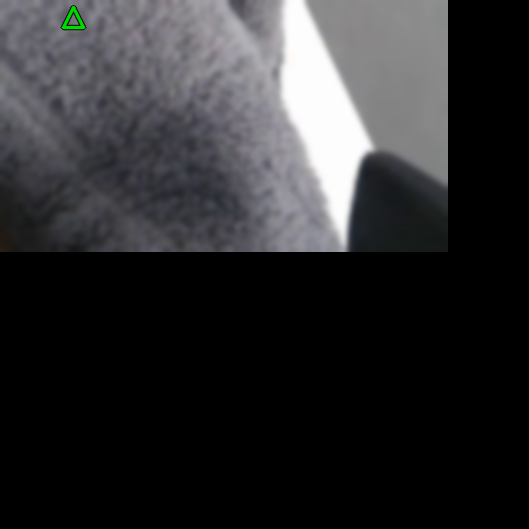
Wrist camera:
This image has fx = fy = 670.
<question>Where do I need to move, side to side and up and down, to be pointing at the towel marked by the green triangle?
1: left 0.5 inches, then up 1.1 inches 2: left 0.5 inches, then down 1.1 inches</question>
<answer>1</answer>
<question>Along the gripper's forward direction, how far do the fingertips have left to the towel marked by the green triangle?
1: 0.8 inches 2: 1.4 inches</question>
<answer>2</answer>
